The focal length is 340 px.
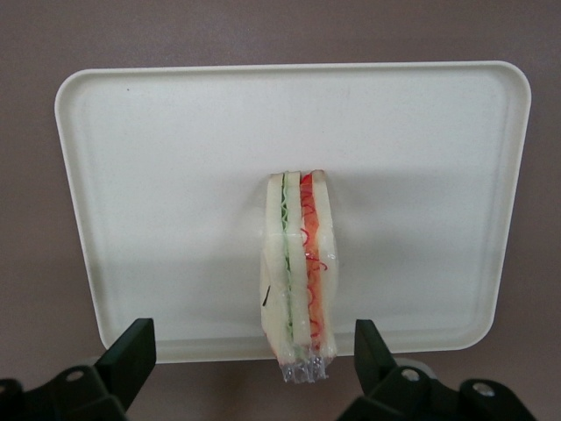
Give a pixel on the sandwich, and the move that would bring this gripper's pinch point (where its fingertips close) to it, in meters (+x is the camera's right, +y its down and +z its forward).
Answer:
(300, 267), offset (0.024, -0.016, 0.073)

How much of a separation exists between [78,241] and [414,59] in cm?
32.6

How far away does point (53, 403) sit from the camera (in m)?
0.093

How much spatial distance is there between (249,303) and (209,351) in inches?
2.66

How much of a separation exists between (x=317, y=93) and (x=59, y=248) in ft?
0.870

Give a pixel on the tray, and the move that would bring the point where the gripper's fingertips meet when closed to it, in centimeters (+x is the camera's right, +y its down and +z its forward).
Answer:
[158, 176], offset (-9.3, -8.5, 12.4)

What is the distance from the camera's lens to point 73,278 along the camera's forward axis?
313 millimetres

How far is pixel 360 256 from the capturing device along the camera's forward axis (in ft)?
1.026

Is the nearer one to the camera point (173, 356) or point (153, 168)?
point (153, 168)

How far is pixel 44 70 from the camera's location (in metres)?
0.264

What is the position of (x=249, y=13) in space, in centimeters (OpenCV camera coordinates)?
(-2.6, -15.4, 25.8)

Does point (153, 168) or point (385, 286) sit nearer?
point (153, 168)

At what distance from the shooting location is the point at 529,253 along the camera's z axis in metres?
0.318

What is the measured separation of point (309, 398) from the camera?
35.9 centimetres

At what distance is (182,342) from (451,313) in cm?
26.6

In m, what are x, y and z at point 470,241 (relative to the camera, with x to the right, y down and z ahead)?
(0.173, 0.024, 0.312)

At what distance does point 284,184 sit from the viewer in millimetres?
279

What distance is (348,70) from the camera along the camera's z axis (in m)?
0.270

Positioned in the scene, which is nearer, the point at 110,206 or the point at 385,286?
the point at 110,206
